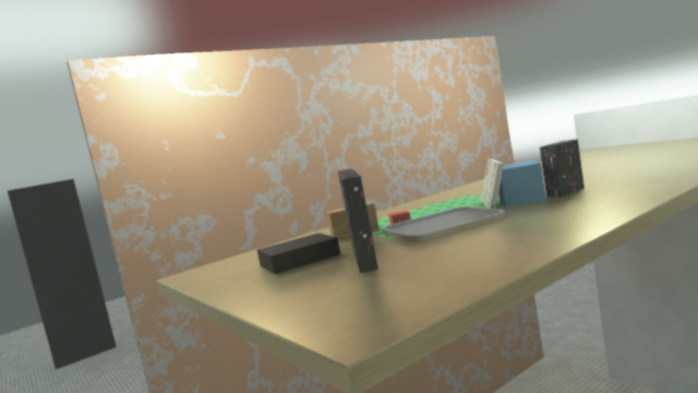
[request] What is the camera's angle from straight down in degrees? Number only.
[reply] 84
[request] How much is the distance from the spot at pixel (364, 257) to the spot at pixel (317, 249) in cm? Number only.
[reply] 14.6
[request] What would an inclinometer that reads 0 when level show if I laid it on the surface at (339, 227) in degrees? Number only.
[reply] 90
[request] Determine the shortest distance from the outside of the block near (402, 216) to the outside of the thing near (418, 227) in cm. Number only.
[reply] 1.4
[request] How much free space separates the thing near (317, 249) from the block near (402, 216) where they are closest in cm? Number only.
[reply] 16.8
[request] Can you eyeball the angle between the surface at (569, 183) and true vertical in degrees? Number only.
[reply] 0
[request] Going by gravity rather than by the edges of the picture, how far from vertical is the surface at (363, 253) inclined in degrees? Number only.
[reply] 0
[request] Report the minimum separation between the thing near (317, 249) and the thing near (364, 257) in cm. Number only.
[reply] 2.3
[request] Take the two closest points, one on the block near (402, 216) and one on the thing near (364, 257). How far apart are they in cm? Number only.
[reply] 10.3
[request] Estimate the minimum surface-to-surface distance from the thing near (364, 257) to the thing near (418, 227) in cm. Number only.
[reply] 4.1
